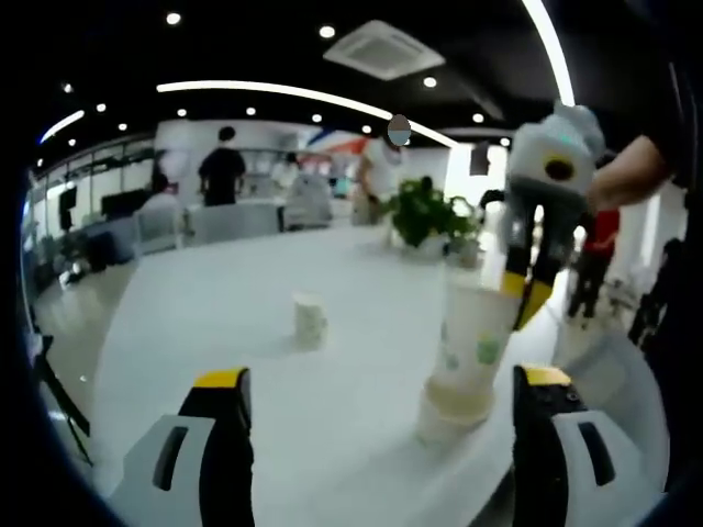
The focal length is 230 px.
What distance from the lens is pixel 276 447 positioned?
19.7 cm

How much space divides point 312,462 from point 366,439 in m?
0.072

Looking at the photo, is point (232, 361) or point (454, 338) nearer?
point (454, 338)

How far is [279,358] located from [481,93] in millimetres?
4336

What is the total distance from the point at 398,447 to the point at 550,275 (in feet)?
0.815

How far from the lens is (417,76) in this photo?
8.889ft

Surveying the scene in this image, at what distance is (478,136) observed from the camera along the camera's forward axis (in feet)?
15.487

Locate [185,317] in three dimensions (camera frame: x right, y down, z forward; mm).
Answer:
(-422, 105, 384)

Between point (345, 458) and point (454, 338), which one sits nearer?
point (454, 338)

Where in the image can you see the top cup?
[475, 335]

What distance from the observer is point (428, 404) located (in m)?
0.187

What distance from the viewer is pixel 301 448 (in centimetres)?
20.3

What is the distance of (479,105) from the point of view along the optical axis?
3235 mm

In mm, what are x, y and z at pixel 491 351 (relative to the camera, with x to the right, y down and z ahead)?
(91, 63, 159)

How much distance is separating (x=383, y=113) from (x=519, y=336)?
4603 millimetres

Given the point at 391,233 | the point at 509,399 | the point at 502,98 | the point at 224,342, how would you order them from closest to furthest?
the point at 509,399 → the point at 224,342 → the point at 391,233 → the point at 502,98

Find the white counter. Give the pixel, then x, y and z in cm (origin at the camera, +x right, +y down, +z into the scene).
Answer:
(330, 417), at (-5.8, 19.0, 25.5)

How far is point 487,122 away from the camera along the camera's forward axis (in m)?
3.816

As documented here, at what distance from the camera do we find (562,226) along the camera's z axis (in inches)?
6.46
